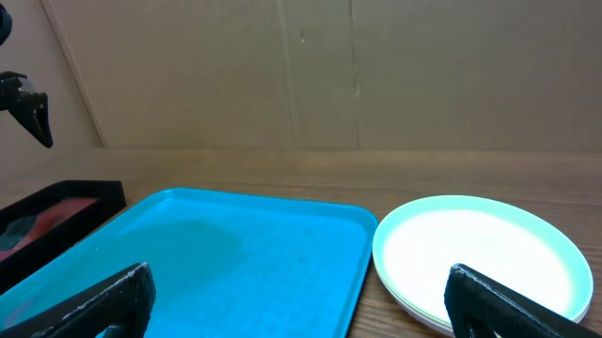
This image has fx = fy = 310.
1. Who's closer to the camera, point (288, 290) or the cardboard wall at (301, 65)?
Point (288, 290) is closer.
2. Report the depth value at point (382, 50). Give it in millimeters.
It's 545 mm away.
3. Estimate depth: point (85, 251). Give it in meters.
Its depth is about 0.441 m.
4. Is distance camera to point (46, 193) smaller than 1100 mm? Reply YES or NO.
YES
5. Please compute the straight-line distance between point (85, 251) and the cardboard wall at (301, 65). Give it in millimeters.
approx 489 mm
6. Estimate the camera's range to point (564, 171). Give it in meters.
0.447 m, roughly.
